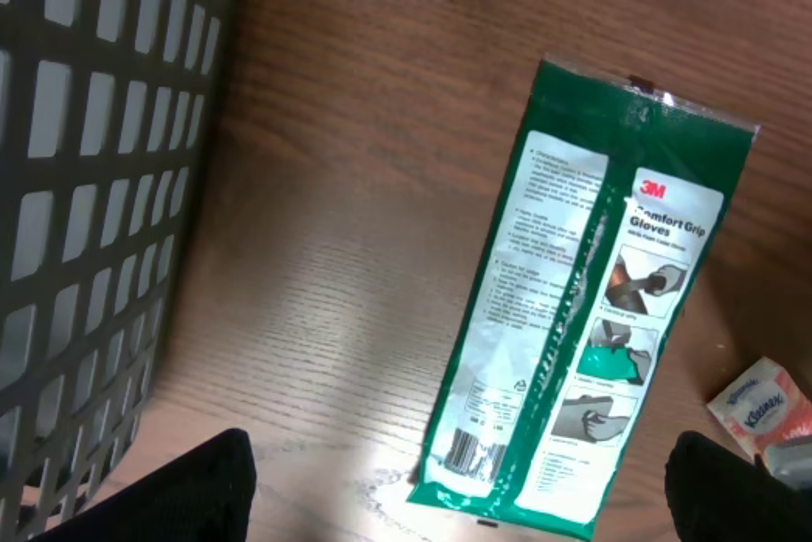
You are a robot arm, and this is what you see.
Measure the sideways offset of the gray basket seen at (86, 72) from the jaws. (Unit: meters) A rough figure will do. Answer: Should be 0.11 m left.
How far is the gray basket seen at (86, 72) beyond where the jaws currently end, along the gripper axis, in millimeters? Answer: 88 mm.
